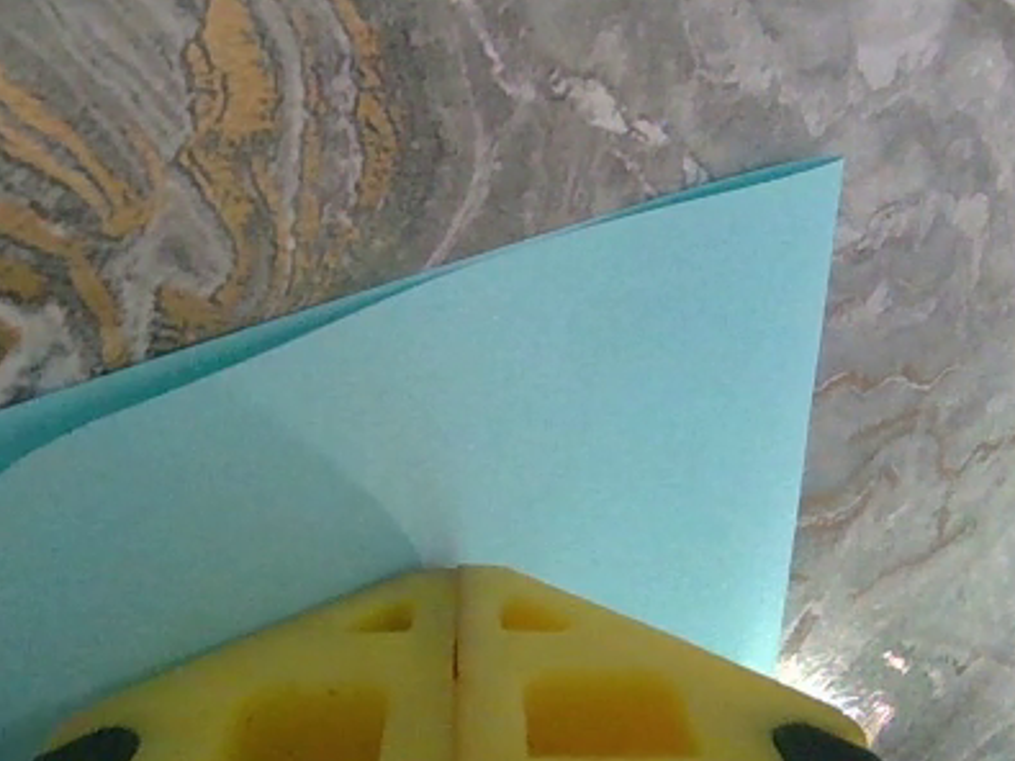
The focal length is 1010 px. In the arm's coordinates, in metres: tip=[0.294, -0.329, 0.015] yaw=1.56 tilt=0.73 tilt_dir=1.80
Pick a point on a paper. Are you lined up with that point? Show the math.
Paper: at (571, 410)
Where the gripper would land, going straight down: (442, 620)
Gap right in the picture ~ 0.016 m
Gap up in the picture ~ 0.017 m
Picture right, in the arm's axes = (cos(yaw), sin(yaw)) = (cos(1.56), sin(1.56)) = (0.011, 1.000)
Picture up, in the arm's axes = (-sin(yaw), cos(yaw)) = (-1.000, 0.011)
Move = gap right * picture right + gap up * picture up = 0.016 * (0.011, 1.000) + 0.017 * (-1.000, 0.011) = (-0.017, 0.016) m
New position = tip + move = (0.294, -0.329) + (-0.017, 0.016) = (0.277, -0.313) m
Length of the move = sqrt((-0.017)**2 + 0.016**2) = 0.023 m
Lined up (within 0.02 m)? 0.023 >= 0.02, so no
